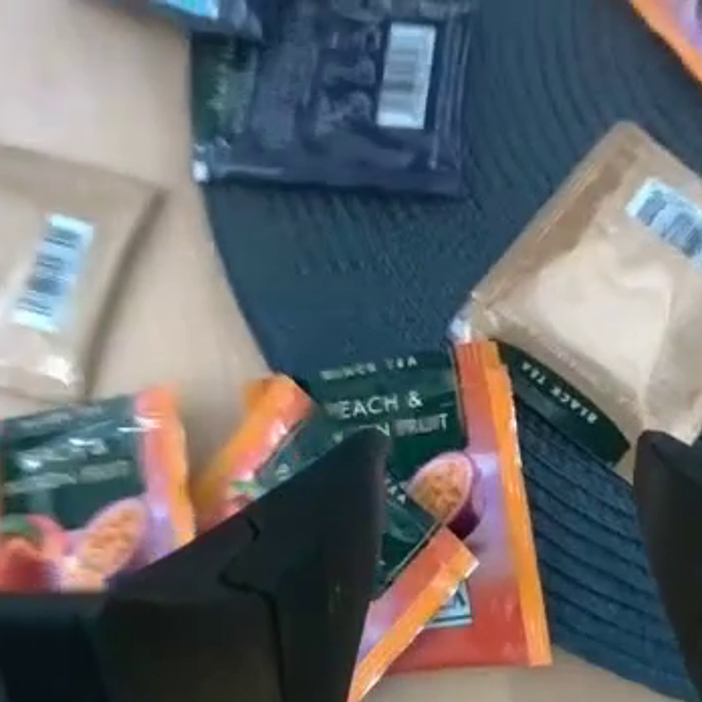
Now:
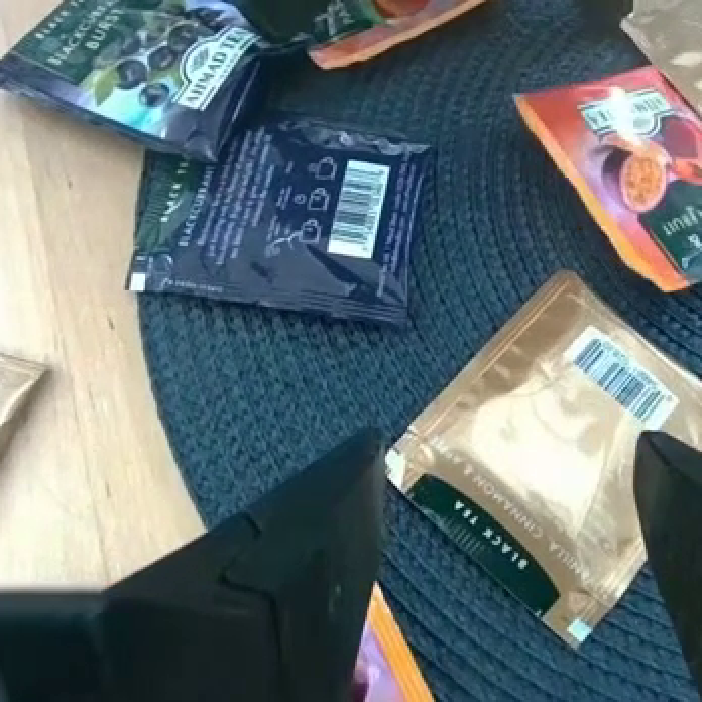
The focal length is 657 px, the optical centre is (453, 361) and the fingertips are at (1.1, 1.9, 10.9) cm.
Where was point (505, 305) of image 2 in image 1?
[562, 163]
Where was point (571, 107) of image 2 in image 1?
out of view
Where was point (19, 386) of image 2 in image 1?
[137, 205]
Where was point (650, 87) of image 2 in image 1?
out of view
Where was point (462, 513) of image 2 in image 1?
[530, 373]
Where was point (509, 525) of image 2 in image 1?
[576, 382]
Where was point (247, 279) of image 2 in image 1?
[301, 160]
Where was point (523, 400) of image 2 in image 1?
[585, 258]
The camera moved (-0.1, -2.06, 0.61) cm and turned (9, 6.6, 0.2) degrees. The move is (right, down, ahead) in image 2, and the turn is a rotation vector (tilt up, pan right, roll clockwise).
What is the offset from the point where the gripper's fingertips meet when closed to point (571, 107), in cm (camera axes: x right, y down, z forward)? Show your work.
Same point in image 1: out of view, so can't triangulate
Depth ~ 19.9 cm
Right of the camera = (x - centre x) * depth / focal length = (571 - 453) * 19.9 / 657 = 3.6 cm
Down from the camera = (y - centre y) * depth / focal length = (107 - 361) * 19.9 / 657 = -7.7 cm
Offset = (right, down, depth) - fingertips = (3.6, -7.7, 19.9) - (1.1, 1.9, 10.9) = (2.5, -9.6, 9.0) cm
Between the fingers? no
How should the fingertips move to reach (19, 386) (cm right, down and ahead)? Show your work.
Same point in image 1: (137, 205)
Lens distortion: small
Corrected for the turn = (137, 205) rotated by (-9, -6.6, -0.2) degrees = (47, 306)
Parallax in y = 306 - 386 = -80 px
Pixels from centre = 306 - 361 = -55 px
Depth = (focal length * move down - pixels from centre * move ahead) / parallax = (657 * (-2.06) - (-55) * 0.61) / (-80) = (-1353.42 - (-33.55)) / (-80) = -1319.87 / (-80) = 16.5 cm
Right of the camera = (x - centre x) * depth / focal length = (19 - 453) * 16.5 / 657 = -10.9 cm
Down from the camera = (y - centre y) * depth / focal length = (386 - 361) * 16.5 / 657 = 0.6 cm
Offset = (right, down, depth) - fingertips = (-10.9, 0.6, 16.5) - (1.1, 1.9, 10.9) = (-12.0, -1.3, 5.6) cm
Between the fingers? no
